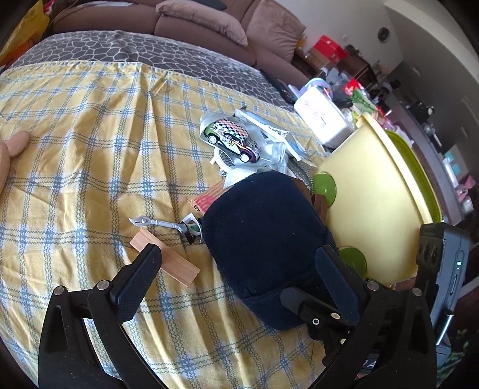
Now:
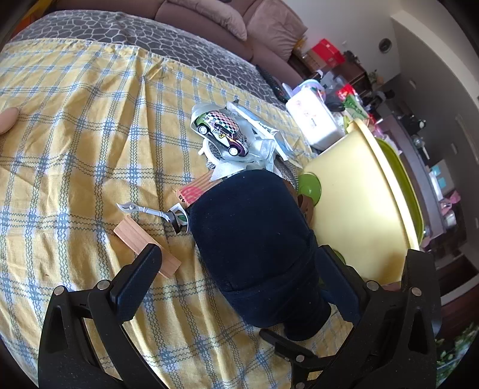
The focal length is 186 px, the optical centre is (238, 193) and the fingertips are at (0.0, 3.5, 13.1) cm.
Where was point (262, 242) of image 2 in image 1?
[278, 244]
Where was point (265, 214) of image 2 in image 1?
[279, 216]
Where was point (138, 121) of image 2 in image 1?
[148, 135]
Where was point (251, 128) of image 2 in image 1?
[260, 133]
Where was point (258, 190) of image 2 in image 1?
[269, 192]
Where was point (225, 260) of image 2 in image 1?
[243, 265]
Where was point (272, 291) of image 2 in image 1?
[292, 293]
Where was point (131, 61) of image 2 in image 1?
[135, 77]
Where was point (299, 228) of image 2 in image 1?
[315, 227]
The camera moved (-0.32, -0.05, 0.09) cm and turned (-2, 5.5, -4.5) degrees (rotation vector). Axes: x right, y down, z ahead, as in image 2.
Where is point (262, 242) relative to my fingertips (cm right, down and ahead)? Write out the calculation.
Match in image 1: (278, 244)
Lens distortion: small
Corrected for the turn = (278, 244) rotated by (2, -5.5, 4.5) degrees = (256, 239)
Disparity in x = 256 − 262 = -6 px, too small to triangulate
Depth by eye ≈ 14.7 cm
Right of the camera ≈ 2.0 cm
Down from the camera ≈ 4.0 cm
Offset = (right, down, depth) − fingertips = (2.0, 4.0, 14.7) − (0.0, 3.5, 13.1) = (2.0, 0.5, 1.6) cm
Between the fingers? maybe
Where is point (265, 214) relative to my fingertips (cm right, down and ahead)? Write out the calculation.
Match in image 1: (279, 216)
Lens distortion: small
Corrected for the turn = (279, 216) rotated by (2, -5.5, 4.5) degrees = (259, 212)
Disparity in x = 259 − 265 = -6 px, too small to triangulate
Depth by eye ≈ 15.7 cm
Right of the camera = (x − centre x) × depth / focal length = (265 − 238) × 15.7 / 186 = 2.3 cm
Down from the camera = (y − centre y) × depth / focal length = (214 − 193) × 15.7 / 186 = 1.8 cm
Offset = (right, down, depth) − fingertips = (2.3, 1.8, 15.7) − (0.0, 3.5, 13.1) = (2.3, -1.7, 2.6) cm
Between the fingers? no
